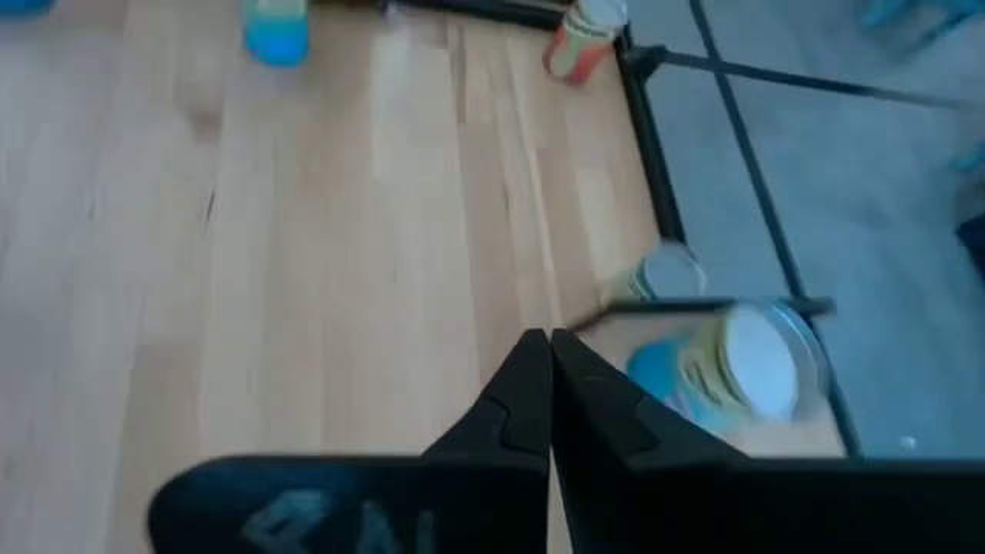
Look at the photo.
**Question:** What side-to-side motion aligns the claw with the can at column 736, row 371?
**Answer:** 11.5 cm right

**Question:** How far in front of the end effector tip, along its axis, is the can at column 736, row 371?
**Answer:** 12.9 cm

